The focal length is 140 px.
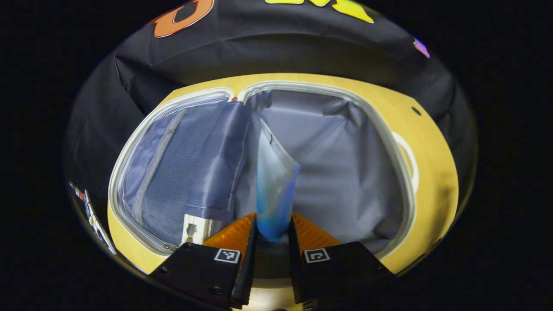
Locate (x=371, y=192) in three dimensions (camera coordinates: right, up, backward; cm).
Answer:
(12.5, -5.4, -14.3)

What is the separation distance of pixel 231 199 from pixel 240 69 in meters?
0.45

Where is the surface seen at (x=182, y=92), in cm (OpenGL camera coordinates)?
(-33.9, 26.5, -35.5)

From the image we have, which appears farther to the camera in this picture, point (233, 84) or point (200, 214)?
point (233, 84)

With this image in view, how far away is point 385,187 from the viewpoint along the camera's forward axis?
12.7cm

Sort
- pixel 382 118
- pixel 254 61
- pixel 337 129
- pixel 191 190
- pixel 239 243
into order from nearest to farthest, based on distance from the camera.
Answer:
pixel 239 243
pixel 191 190
pixel 382 118
pixel 337 129
pixel 254 61

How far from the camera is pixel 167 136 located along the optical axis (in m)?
0.17

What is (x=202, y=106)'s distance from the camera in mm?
204

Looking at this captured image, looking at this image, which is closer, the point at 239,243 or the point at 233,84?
the point at 239,243

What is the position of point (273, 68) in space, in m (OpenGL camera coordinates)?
(-0.009, 0.330, -0.363)

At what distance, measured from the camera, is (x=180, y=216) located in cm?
10.4

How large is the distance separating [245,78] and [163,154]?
36.0cm

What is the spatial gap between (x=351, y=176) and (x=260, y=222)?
0.456 ft

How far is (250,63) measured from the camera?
0.34 m

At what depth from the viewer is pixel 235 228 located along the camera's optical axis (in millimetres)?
100

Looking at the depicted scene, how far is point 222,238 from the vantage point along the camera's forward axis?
0.265 ft

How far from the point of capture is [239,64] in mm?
340

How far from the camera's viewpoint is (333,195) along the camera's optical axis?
0.529ft

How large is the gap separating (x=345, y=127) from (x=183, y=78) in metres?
0.57

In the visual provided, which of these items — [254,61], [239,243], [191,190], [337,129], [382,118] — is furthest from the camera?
[254,61]

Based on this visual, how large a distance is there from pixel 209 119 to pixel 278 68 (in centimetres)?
33.8

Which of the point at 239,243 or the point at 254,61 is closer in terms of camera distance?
the point at 239,243

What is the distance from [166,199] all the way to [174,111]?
19.2 cm
